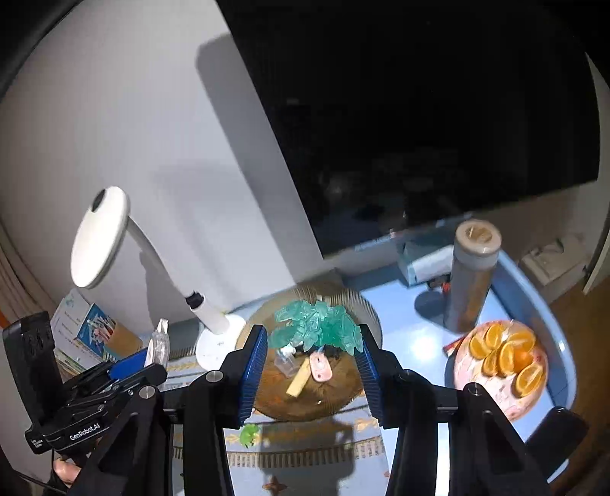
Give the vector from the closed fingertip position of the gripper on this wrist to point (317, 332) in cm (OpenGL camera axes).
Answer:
(0.5, -0.3, -1.2)

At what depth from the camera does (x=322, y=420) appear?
334mm

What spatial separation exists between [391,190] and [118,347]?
0.84 metres

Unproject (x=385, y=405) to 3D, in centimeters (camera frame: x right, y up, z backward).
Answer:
(2.6, -4.5, -6.6)

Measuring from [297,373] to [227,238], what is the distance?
296mm

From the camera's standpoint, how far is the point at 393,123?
9.59 inches

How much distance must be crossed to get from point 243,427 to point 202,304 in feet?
0.90

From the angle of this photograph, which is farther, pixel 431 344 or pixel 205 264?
pixel 205 264

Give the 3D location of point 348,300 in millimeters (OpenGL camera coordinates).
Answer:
(78, -59, -443)

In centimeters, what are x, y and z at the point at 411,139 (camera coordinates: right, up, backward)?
(13.9, 17.3, -25.6)

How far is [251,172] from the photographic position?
37.7cm

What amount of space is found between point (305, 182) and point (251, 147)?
5.50 inches

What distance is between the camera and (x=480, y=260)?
0.24 meters

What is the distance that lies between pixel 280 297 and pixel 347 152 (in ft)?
1.03

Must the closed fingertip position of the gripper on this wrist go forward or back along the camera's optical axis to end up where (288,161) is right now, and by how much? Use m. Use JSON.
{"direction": "forward", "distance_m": 0.146}

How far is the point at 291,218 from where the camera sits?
17.41 inches

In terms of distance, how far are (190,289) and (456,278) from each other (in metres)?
0.50

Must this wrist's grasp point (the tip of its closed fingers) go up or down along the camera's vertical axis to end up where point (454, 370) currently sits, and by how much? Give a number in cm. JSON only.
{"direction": "down", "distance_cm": 11.7}

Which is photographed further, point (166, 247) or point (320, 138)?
point (166, 247)

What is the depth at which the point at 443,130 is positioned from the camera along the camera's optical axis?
9.63 inches

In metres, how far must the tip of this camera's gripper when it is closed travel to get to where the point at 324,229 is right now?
0.23

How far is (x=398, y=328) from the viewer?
1.354 ft

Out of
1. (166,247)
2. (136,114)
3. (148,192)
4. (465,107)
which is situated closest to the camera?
(465,107)

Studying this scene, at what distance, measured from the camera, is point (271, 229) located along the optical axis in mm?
456

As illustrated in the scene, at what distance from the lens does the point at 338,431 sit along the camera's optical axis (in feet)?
1.02

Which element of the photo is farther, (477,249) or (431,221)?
(431,221)

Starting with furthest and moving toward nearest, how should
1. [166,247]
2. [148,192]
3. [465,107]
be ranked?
[166,247] → [148,192] → [465,107]
